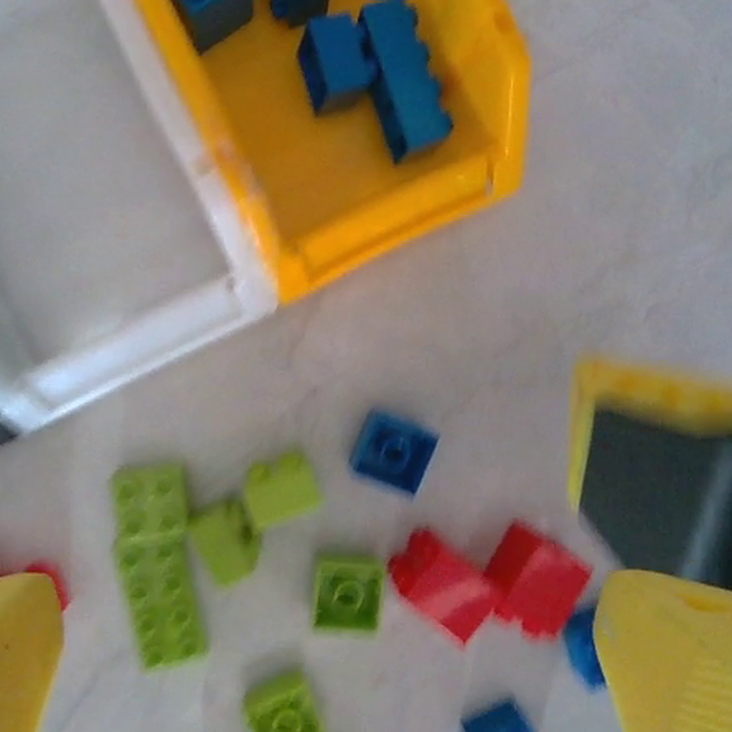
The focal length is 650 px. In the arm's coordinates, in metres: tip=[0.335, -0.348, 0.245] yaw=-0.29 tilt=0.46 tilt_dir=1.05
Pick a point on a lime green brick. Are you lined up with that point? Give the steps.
Lime green brick: at (282, 490)
Where the gripper would land: (272, 431)
Offset right in the picture ≈ 0.003 m
Offset up in the picture ≈ -0.022 m
Picture right, in the arm's axes = (cos(yaw), sin(yaw)) = (cos(-0.29), sin(-0.29)) = (0.958, -0.286)
Picture up, in the arm's axes = (-sin(yaw), cos(yaw)) = (0.286, 0.958)
Move = offset right · picture right + offset up · picture up = 0.003 · (0.958, -0.286) + (-0.022) · (0.286, 0.958) = (-0.003, -0.022) m
New position = tip + move = (0.335, -0.348) + (-0.003, -0.022) = (0.332, -0.370) m
Length of the move = √((-0.003)² + (-0.022)²) = 0.022 m
Lined up (within 0.02 m)? 0.022 ≥ 0.02, so no
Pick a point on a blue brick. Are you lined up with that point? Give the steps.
Blue brick: at (391, 454)
Where the gripper would land: (272, 431)
Offset right in the picture ≈ 0.055 m
Offset up in the picture ≈ -0.010 m
Picture right, in the arm's axes = (cos(yaw), sin(yaw)) = (cos(-0.29), sin(-0.29)) = (0.958, -0.286)
Picture up, in the arm's axes = (-sin(yaw), cos(yaw)) = (0.286, 0.958)
Move = offset right · picture right + offset up · picture up = 0.055 · (0.958, -0.286) + (-0.010) · (0.286, 0.958) = (0.050, -0.025) m
New position = tip + move = (0.335, -0.348) + (0.050, -0.025) = (0.385, -0.373) m
Length of the move = √(0.050² + (-0.025)²) = 0.056 m
Lined up (within 0.02 m)? 0.056 ≥ 0.02, so no
